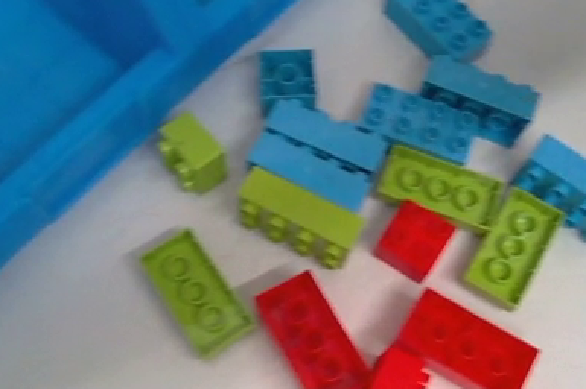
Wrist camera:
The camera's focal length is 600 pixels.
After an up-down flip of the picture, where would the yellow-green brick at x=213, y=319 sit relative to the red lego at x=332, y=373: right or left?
left
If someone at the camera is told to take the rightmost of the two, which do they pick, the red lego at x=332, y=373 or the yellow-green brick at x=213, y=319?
the red lego
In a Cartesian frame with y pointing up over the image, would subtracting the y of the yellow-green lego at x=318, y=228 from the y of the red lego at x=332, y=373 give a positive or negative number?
negative
